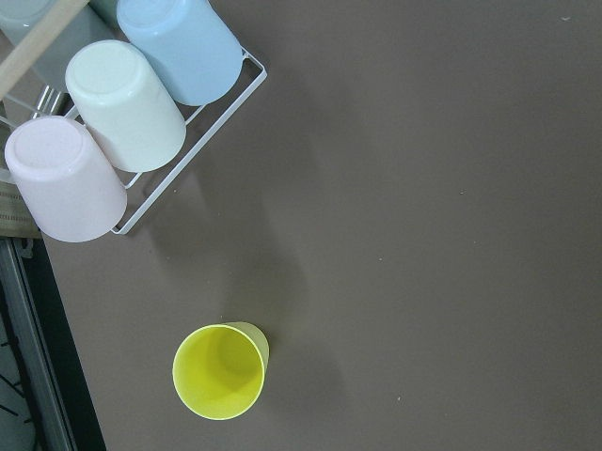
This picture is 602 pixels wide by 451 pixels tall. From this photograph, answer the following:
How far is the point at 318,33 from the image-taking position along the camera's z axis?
445mm

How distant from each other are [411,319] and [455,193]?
12.9 centimetres

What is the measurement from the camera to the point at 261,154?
0.442 metres

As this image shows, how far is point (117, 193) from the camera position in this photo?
35.1cm

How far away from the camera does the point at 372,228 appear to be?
0.426 meters

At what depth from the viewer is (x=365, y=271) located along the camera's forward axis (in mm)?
424

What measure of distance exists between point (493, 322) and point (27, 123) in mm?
417

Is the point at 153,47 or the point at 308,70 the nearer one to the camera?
the point at 153,47

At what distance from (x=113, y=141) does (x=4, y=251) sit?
1.216 m

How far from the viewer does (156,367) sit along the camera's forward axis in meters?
0.438

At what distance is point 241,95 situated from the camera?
1.444ft

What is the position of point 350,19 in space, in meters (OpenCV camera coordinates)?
(0.049, -0.212, 0.442)

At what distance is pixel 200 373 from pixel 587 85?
1.483 ft

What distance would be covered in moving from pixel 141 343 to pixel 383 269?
253 millimetres

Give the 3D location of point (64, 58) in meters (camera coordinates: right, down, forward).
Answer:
(-0.187, -0.134, 0.345)

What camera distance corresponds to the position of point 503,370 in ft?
1.327

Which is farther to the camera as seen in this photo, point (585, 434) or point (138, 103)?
point (585, 434)

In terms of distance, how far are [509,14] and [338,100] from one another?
0.186 m

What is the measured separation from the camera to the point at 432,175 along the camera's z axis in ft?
1.391

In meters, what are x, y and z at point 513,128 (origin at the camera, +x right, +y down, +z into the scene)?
(0.203, -0.096, 0.419)

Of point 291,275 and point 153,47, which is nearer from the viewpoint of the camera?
point 153,47
